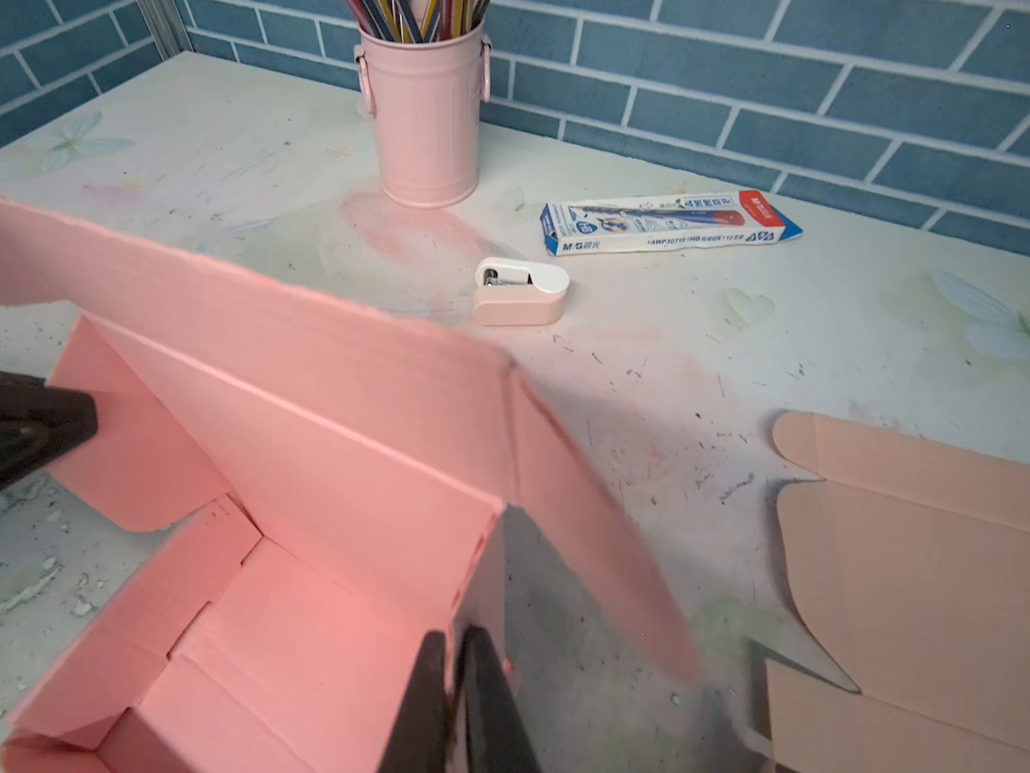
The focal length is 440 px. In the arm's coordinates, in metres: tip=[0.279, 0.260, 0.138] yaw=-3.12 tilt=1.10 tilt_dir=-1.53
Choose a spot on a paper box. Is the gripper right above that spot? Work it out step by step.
Paper box: at (925, 542)
Going straight down, the gripper lands at: (457, 702)
Error right in the image: about 0.248 m
Error up in the image: about 0.063 m
Image right, in the arm's axes = (cos(yaw), sin(yaw)) = (cos(-3.12), sin(-3.12)) = (-1.000, -0.022)
Image up, in the arm's axes = (-sin(yaw), cos(yaw)) = (0.022, -1.000)
Move = error right * image right + error up * image up = 0.248 * (-1.000, -0.022) + 0.063 * (0.022, -1.000) = (-0.247, -0.068) m
Goal = tip + move = (0.279, 0.260) + (-0.247, -0.068) = (0.032, 0.192) m
Distance to move = sqrt((-0.247)^2 + (-0.068)^2) = 0.256 m
Lined up (within 0.02 m)? 0.256 >= 0.02, so no
